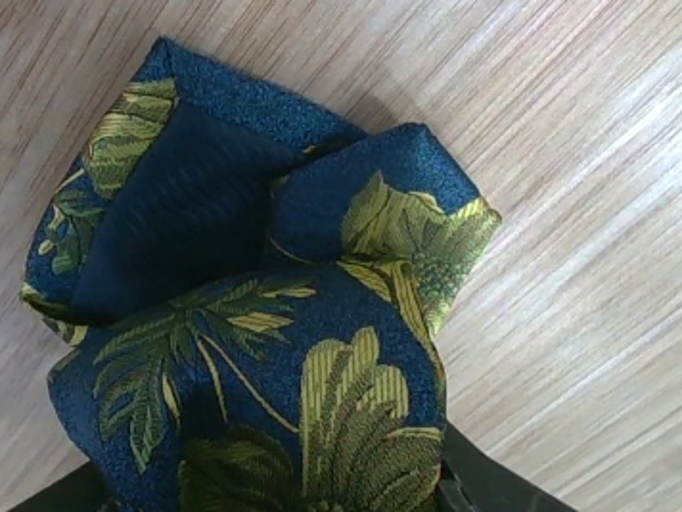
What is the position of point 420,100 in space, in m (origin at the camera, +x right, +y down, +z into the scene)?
(0.012, -0.023, 0.112)

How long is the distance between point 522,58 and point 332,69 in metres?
0.03

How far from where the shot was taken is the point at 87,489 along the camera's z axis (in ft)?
0.27

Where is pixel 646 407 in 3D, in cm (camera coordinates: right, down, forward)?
(7.5, 3.7, 18.7)

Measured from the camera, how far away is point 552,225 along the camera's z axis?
13.5cm

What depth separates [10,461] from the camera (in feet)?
0.50

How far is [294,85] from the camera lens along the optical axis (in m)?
0.11

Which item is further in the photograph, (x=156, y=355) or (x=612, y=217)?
(x=612, y=217)

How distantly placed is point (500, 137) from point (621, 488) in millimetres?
142

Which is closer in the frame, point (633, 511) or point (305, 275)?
point (305, 275)

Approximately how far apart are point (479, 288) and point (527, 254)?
11mm

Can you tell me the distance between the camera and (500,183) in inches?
4.95

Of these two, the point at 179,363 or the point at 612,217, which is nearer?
the point at 179,363

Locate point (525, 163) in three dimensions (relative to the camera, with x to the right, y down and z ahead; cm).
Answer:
(3.0, -1.5, 12.4)

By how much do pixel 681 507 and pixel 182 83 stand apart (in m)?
0.21

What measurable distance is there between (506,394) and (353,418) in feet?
0.30

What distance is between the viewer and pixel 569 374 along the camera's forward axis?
0.558ft

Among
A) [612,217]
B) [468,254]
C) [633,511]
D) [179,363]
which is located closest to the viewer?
[179,363]

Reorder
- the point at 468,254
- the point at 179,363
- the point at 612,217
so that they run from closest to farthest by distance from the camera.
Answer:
the point at 179,363, the point at 468,254, the point at 612,217

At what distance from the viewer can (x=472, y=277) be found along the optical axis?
0.14 meters

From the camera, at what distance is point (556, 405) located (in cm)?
17.8

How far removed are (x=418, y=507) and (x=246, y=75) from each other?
2.31 inches

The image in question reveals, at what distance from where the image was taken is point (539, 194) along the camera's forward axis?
0.424ft
